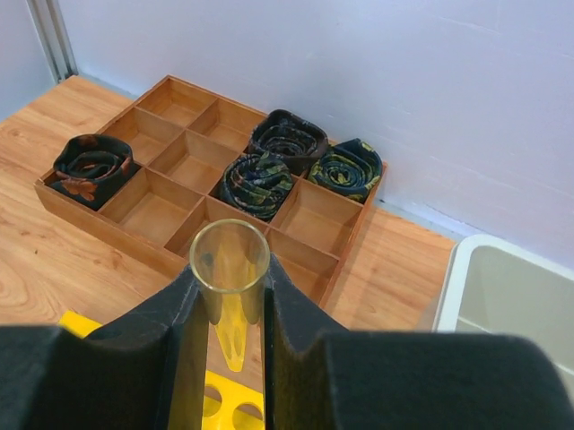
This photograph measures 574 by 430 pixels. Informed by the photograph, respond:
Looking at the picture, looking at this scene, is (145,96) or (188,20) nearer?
(188,20)

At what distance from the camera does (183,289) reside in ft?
0.34

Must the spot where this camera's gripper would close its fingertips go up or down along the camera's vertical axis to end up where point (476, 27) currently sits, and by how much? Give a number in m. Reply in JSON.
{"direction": "up", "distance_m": 0.192}

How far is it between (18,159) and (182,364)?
0.53 metres

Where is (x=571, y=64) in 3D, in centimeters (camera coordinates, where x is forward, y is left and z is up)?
(36.1, -24.9, 13.3)

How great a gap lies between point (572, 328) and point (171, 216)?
415 mm

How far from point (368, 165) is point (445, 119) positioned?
0.10 metres

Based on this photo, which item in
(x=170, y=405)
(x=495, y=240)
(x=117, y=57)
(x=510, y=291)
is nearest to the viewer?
(x=170, y=405)

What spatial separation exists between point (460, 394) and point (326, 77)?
47.0cm

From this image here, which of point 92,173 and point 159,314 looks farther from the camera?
point 92,173

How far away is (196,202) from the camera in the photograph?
1.467ft

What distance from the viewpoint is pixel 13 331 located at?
0.106 ft

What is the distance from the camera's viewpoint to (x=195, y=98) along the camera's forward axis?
0.56 m

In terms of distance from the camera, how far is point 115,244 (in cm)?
41.9

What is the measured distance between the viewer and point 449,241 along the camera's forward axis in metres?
0.52

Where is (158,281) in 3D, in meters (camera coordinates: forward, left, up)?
(0.412, 0.142, -0.073)

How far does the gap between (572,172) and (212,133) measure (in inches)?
17.08

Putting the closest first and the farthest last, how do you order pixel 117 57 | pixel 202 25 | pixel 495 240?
1. pixel 495 240
2. pixel 202 25
3. pixel 117 57

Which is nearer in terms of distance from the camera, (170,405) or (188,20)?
(170,405)

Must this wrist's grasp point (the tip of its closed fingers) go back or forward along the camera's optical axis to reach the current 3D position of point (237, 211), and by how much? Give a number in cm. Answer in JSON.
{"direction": "forward", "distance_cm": 28.1}

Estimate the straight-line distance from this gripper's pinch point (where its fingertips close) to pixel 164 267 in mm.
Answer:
281

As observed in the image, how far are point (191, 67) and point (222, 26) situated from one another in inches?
3.54

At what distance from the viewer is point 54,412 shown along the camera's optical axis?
0.124ft

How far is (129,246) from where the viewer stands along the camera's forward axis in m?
0.41

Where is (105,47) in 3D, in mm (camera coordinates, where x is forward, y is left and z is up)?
(579, 286, 263)

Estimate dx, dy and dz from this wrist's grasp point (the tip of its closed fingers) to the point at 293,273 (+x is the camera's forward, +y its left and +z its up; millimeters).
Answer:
(296, -26, -48)

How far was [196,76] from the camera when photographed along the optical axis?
21.54 inches
